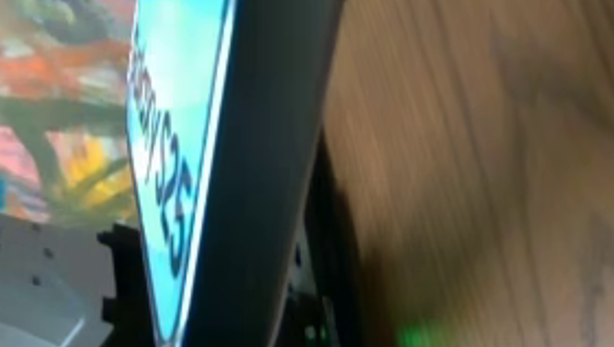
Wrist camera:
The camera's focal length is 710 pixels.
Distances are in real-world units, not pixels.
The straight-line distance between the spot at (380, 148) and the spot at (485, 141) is 92 mm.
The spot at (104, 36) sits 975 mm from the camera.
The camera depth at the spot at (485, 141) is 366 mm.
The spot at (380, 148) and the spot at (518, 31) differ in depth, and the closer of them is the spot at (518, 31).
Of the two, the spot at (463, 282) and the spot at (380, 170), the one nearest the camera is the spot at (463, 282).
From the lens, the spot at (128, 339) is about 355 mm away.
